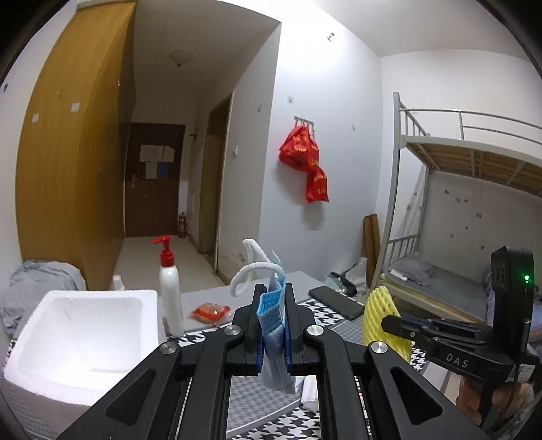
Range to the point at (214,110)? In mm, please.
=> Around 2305 millimetres
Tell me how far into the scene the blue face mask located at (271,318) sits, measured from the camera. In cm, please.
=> Around 7.7 centimetres
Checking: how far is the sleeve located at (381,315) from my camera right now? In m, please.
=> Around 0.185 metres
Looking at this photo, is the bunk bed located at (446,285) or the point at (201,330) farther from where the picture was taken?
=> The bunk bed located at (446,285)
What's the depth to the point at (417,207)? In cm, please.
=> Around 187.6 centimetres
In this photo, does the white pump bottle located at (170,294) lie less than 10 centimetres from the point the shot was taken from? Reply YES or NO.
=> NO
